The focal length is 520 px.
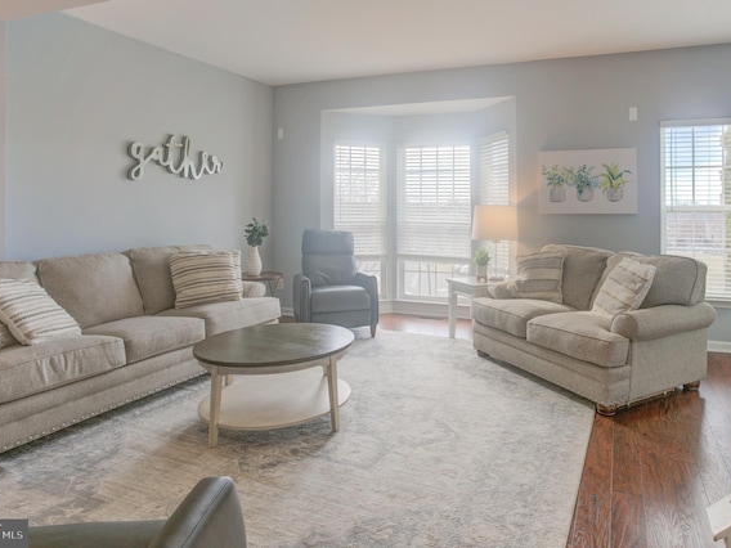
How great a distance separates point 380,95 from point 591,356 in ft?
12.5

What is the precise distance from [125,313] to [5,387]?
146 cm

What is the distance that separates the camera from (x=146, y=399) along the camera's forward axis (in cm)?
341

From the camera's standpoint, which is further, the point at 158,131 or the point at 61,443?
the point at 158,131

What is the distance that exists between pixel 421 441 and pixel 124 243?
3.14m

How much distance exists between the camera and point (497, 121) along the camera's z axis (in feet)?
18.8

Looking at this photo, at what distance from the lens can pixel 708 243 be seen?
4.83 m

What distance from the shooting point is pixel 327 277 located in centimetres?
551

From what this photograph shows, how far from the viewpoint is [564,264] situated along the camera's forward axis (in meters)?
4.42

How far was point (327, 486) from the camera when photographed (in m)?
2.29

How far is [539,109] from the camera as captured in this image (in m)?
5.20

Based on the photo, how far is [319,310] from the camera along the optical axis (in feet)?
16.3

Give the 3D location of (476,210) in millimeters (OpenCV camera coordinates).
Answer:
(1075, -617, 5086)

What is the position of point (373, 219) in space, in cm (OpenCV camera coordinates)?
(10, -69, 654)

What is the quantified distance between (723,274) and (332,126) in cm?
424

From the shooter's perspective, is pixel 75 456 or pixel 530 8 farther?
pixel 530 8

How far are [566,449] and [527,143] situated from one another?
345 centimetres

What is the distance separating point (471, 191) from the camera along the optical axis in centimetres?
619

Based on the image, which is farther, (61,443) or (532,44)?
(532,44)

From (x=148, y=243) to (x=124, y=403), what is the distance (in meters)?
2.00

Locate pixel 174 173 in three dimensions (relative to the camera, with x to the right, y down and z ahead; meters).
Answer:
(-1.83, -0.96, 4.93)

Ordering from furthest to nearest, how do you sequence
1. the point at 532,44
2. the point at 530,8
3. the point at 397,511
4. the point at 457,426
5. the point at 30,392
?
1. the point at 532,44
2. the point at 530,8
3. the point at 457,426
4. the point at 30,392
5. the point at 397,511

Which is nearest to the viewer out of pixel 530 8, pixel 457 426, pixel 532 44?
pixel 457 426
